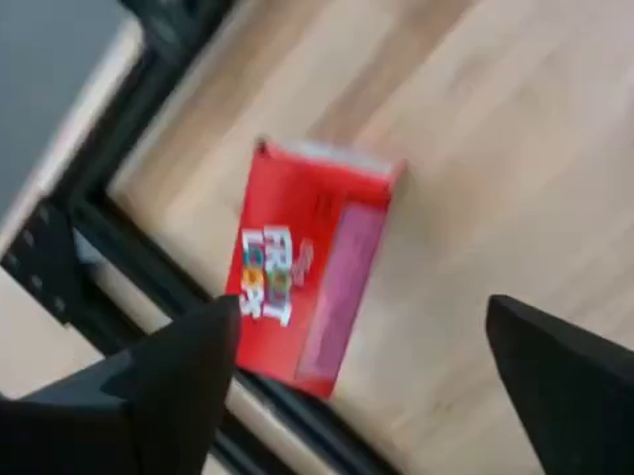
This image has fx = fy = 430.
### Is the separation between the red box at <320, 186> and the tool tip below 5 centimeters? Answer in JSON.
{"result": true}

